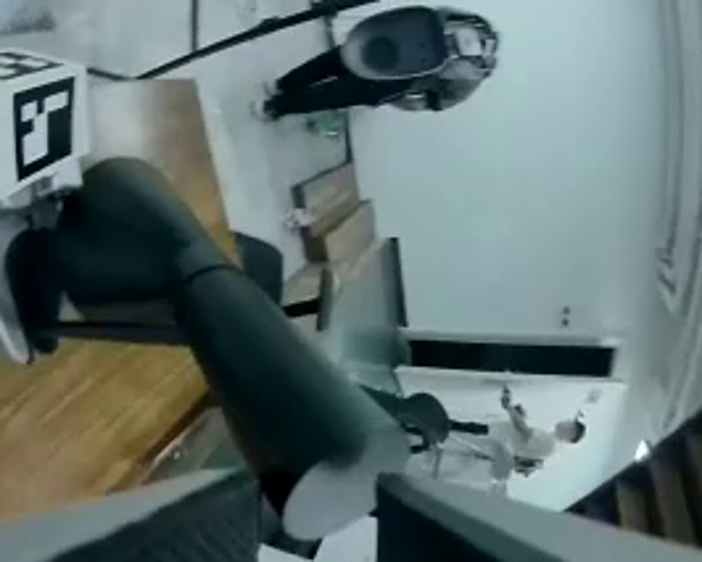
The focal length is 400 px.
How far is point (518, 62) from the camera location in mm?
2658

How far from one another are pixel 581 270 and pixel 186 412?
3289 mm

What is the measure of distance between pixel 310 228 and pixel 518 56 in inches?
79.56

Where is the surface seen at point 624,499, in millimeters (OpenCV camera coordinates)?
(1694, 1335, 2029)

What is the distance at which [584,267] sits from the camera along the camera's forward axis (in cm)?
308.5

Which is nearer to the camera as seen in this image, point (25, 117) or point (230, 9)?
point (25, 117)

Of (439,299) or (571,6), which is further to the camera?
(439,299)

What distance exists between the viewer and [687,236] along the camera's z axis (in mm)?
2309

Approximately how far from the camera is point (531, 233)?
10.319 feet

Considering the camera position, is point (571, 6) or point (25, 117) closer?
point (25, 117)

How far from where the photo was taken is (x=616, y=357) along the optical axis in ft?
10.727

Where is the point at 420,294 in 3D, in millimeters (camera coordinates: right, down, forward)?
(663, 125, 3746)

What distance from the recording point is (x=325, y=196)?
2.874 m

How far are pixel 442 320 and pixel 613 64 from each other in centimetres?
258.0

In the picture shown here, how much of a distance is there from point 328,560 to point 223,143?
7.209ft

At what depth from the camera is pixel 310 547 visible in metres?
1.707

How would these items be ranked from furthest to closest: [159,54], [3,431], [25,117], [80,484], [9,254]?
[159,54] → [80,484] → [3,431] → [9,254] → [25,117]

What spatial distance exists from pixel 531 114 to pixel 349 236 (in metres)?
1.679

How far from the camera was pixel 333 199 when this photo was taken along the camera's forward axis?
2996mm

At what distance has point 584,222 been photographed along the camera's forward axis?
9.670ft

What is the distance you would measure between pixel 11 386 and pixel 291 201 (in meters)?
2.348

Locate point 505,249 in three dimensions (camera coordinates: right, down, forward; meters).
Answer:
(1.311, -0.267, 3.279)

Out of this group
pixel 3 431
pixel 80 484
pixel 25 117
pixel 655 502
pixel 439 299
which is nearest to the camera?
pixel 25 117
